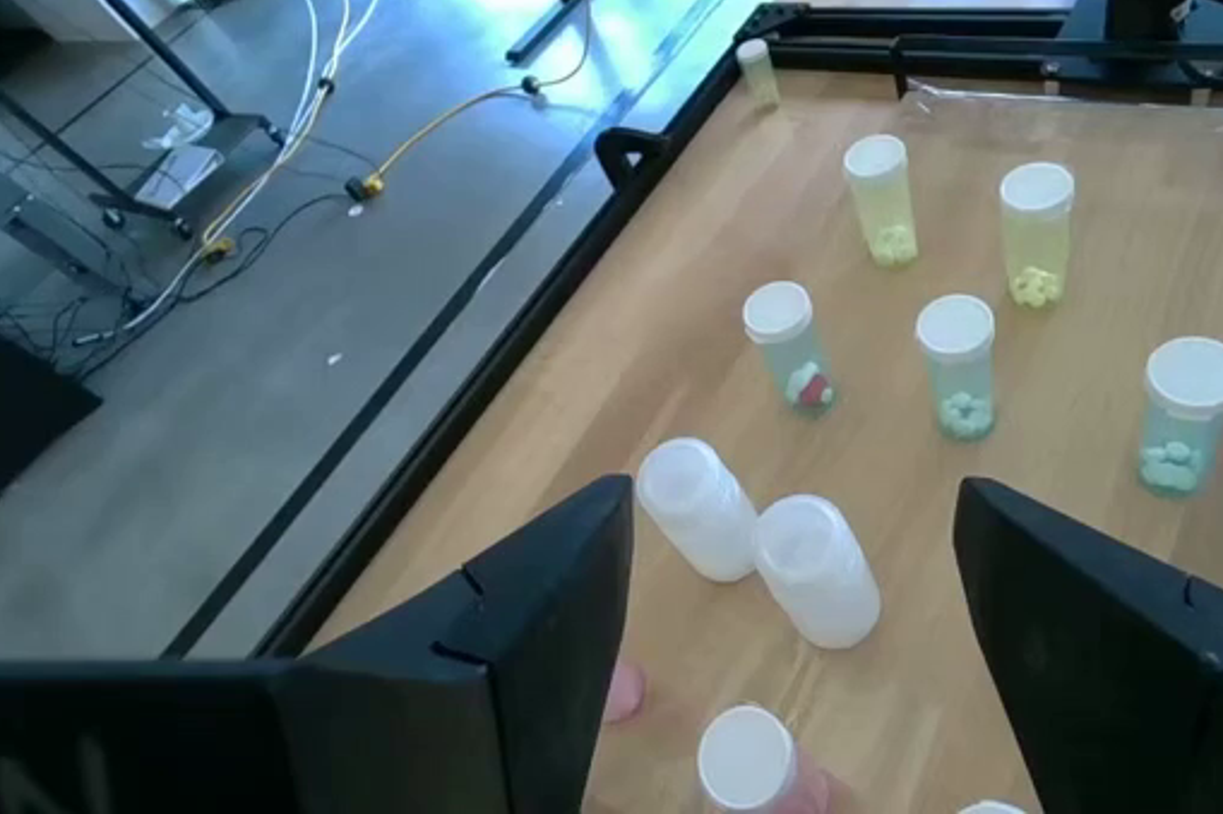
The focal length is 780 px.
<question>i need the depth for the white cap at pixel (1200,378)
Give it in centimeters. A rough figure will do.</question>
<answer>23 centimeters.</answer>
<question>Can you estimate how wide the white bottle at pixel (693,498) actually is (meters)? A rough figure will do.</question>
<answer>0.03 meters.</answer>
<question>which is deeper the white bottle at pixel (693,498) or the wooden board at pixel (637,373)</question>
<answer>The wooden board.</answer>
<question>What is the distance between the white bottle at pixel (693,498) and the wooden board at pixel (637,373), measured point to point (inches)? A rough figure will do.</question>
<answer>13 inches.</answer>
